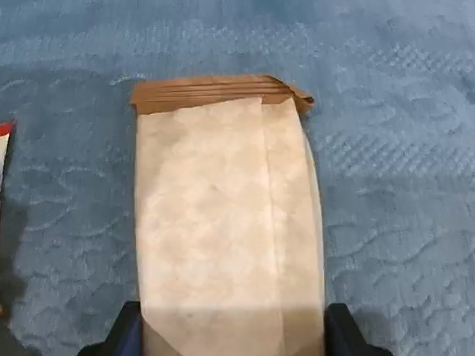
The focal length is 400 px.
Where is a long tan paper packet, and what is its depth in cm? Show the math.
Position in the image: (228, 242)
Opposite edges: (137, 275), (323, 271)
Size in the image = sqrt((323 - 137)^2 + (275 - 271)^2) = 186 px
True size: about 5.3 cm
Distance from the camera = focal length * true size / size in the image = 400 * 5.3 / 186 = 11.4 cm
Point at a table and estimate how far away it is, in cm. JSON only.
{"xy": [460, 87], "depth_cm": 14.2}
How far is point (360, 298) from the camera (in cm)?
12.5
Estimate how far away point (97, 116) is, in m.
0.146
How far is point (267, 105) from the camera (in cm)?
12.3
